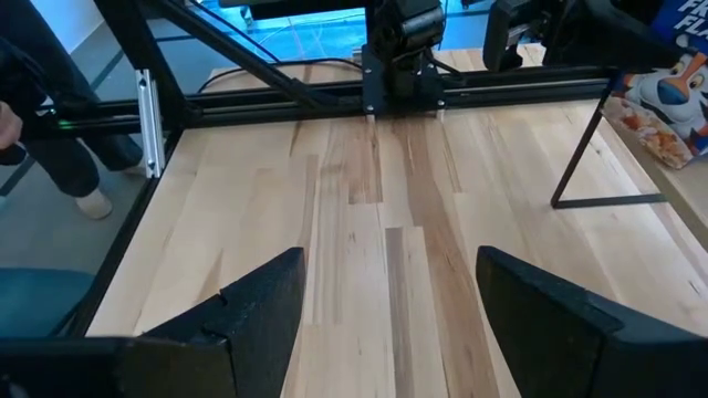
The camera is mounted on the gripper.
- camera-to-blue cereal box at (x=657, y=103) distance (mm): 264
- L/R offset from the gripper to the blue cereal box at (x=657, y=103) (mm; positive means right): 210
- Hand cam up/down from the tool axis for the blue cereal box at (x=657, y=103): up
